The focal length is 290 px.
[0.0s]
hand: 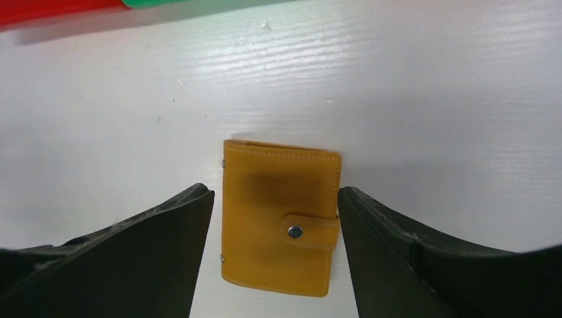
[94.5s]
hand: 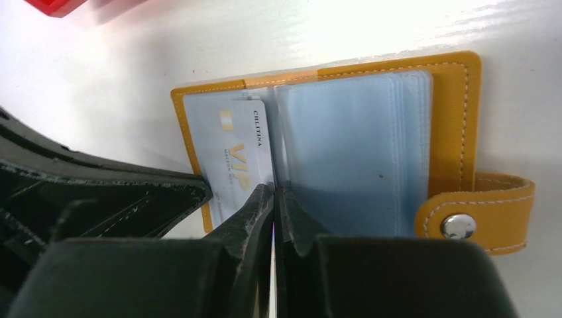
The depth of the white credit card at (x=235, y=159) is 16.3 cm.
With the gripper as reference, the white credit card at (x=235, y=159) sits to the left.
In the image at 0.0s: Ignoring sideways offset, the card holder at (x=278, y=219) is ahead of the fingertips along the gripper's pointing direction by 0.9 cm.
